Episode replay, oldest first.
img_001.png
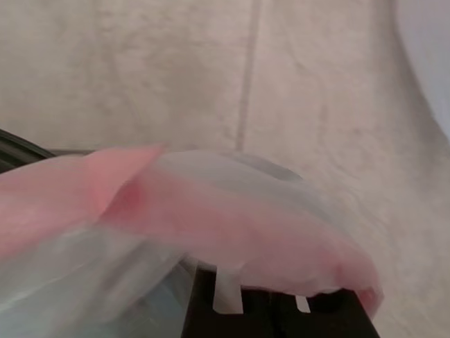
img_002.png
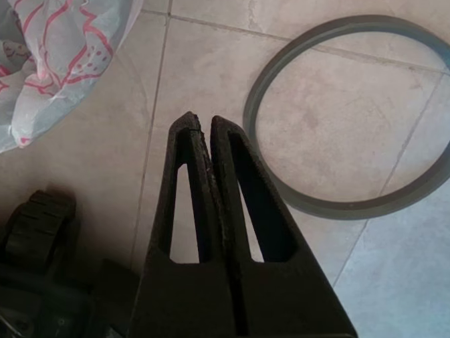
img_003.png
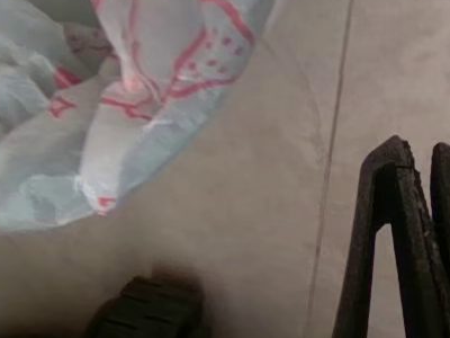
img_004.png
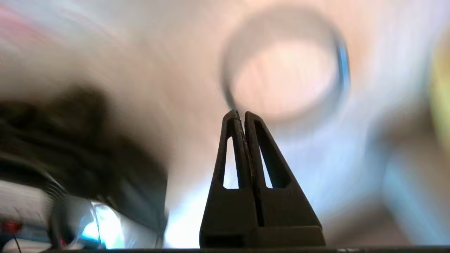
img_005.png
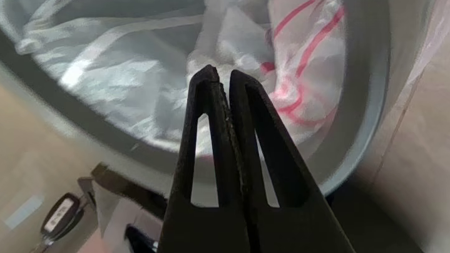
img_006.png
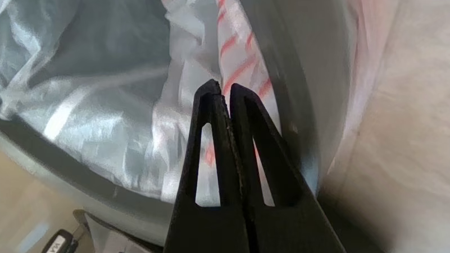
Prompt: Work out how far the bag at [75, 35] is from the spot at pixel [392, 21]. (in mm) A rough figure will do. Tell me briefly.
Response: approx 287 millimeters

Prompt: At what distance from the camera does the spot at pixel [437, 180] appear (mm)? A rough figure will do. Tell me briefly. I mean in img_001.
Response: Approximately 364 millimeters.

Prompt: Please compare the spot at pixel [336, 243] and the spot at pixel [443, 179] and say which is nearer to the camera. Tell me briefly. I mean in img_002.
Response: That would be the spot at pixel [443, 179].

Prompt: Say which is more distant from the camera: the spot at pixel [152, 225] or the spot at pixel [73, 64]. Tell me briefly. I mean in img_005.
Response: The spot at pixel [152, 225] sits farther back.

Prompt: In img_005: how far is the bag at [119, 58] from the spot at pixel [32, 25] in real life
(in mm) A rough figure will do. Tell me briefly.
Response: It's about 56 millimeters.

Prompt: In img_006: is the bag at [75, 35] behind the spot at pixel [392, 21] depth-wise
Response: No

